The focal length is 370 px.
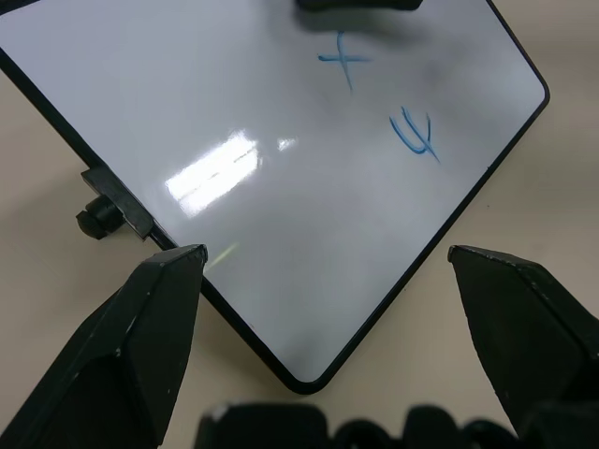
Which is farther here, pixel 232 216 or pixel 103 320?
pixel 232 216

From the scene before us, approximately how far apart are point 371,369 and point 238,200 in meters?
0.095

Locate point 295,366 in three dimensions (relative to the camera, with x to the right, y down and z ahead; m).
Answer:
(-0.002, 0.059, 0.155)

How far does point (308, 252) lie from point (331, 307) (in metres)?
0.027

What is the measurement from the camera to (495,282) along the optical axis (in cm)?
8.3

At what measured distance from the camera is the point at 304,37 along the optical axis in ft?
0.615

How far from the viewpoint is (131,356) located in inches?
2.38

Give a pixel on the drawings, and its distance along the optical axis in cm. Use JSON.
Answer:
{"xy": [420, 142], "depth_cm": 20.6}

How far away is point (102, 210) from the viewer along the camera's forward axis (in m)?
0.133

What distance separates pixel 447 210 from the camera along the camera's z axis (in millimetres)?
204

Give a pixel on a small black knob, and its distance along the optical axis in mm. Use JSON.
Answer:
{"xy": [98, 220], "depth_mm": 133}

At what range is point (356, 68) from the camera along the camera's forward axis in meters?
0.197

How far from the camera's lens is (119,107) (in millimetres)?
145

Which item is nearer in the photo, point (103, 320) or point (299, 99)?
point (103, 320)

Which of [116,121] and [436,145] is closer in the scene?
[116,121]

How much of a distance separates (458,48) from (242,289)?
20.5 cm

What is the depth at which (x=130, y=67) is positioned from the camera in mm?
149

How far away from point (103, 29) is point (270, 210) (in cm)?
10.0

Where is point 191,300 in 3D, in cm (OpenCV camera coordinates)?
(-2.7, 1.9, 9.4)
